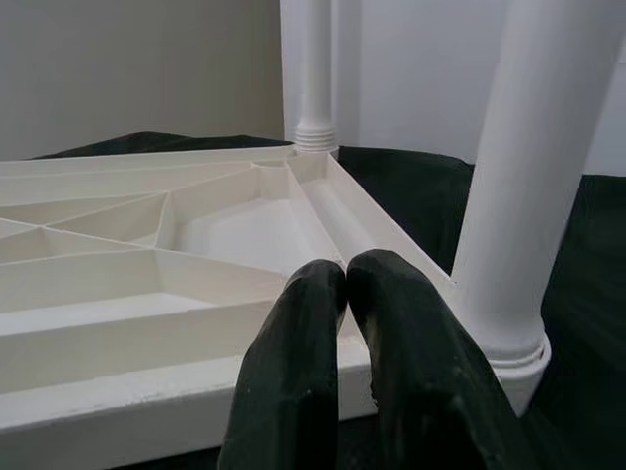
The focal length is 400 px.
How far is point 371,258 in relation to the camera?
0.093m

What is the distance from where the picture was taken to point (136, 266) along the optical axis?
21.2cm

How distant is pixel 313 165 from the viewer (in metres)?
0.399

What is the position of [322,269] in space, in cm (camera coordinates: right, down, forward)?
(0.2, 0.9, 8.7)

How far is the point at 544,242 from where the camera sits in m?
0.144

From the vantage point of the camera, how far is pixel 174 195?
299mm

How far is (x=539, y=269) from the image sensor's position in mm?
147

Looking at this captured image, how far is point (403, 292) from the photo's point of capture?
2.92 inches

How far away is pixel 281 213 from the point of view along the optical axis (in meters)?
0.322

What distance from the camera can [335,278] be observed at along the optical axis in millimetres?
86
